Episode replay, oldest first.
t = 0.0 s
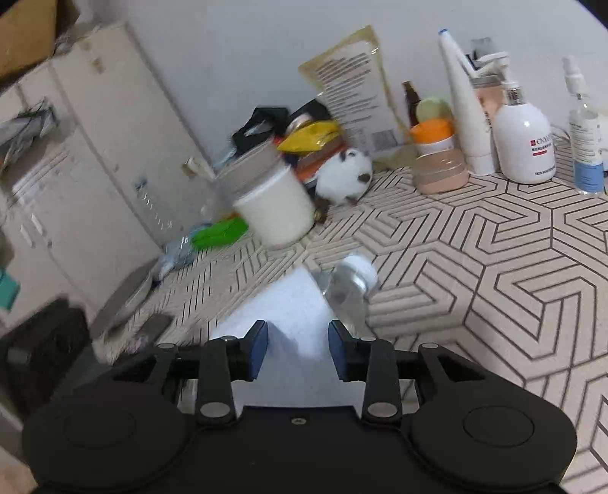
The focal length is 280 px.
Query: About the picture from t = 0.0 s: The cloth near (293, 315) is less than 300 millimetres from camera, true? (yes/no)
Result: Yes
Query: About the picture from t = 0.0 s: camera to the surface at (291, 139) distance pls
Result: 464 millimetres
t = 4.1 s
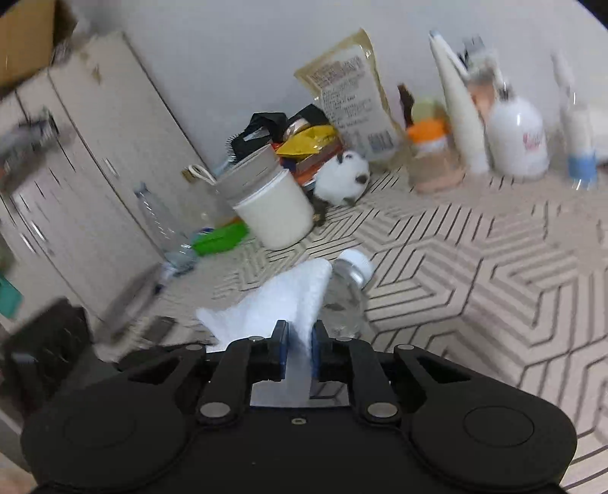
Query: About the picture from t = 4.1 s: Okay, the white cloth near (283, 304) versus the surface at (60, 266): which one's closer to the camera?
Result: The white cloth near (283, 304)
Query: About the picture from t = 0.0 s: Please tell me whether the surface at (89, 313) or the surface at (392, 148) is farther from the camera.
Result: The surface at (89, 313)
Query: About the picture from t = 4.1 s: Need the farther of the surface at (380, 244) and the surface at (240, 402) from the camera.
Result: The surface at (380, 244)
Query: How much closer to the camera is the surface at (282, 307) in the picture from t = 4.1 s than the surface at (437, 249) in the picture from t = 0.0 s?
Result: 83 millimetres
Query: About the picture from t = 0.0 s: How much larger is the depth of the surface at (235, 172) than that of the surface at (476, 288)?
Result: 145 millimetres
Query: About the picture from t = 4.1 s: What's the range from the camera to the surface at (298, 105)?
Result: 641 millimetres
